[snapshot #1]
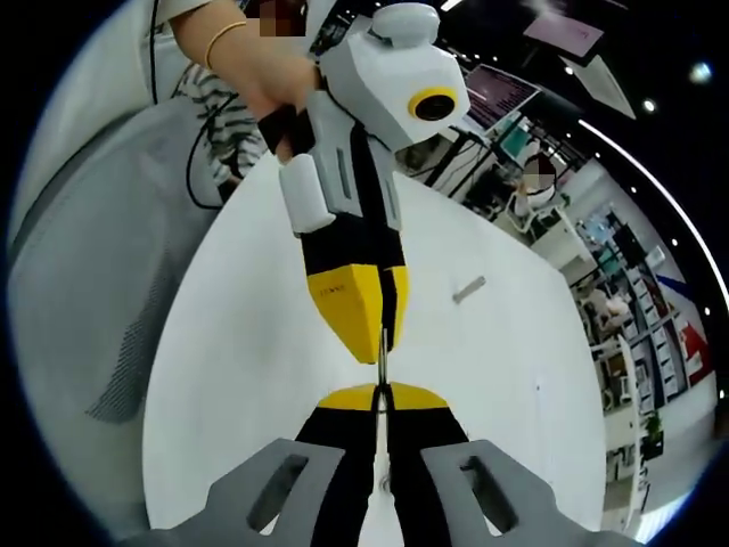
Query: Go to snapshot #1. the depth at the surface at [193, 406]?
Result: 14.1 centimetres
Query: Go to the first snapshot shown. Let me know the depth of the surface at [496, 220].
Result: 215.1 centimetres
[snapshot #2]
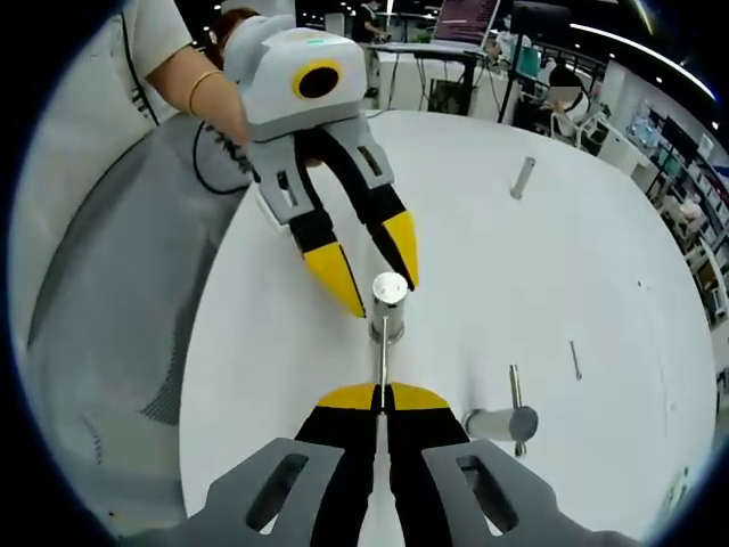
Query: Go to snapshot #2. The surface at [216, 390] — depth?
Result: 14.8 centimetres
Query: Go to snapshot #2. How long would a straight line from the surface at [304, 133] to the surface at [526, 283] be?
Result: 23.2 centimetres
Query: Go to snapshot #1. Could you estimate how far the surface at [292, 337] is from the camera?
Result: 22.6 centimetres
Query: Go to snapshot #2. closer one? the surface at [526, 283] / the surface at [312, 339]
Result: The surface at [312, 339]
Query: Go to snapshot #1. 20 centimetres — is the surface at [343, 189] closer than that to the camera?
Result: Yes
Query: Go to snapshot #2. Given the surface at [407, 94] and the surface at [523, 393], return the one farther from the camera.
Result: The surface at [407, 94]
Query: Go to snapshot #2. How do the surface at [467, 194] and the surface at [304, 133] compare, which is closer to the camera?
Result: The surface at [304, 133]
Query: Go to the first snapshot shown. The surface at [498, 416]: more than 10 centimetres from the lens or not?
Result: Yes
